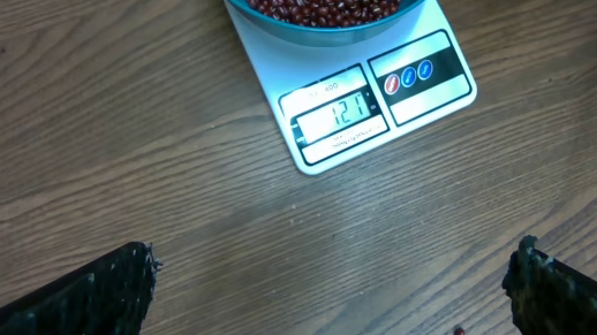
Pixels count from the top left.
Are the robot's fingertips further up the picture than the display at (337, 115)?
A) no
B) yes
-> A
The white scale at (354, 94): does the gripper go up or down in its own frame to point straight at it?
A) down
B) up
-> A
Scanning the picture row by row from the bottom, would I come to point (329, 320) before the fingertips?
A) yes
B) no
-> A
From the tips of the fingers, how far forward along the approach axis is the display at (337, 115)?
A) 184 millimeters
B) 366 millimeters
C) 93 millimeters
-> A
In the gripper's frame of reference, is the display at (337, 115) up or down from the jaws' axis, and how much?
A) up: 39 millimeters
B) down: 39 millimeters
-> B
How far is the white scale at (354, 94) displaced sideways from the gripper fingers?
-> Right: 13 millimeters.
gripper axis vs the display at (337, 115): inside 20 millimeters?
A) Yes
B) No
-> B
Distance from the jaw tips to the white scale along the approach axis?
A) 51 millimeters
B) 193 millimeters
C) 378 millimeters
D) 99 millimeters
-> B
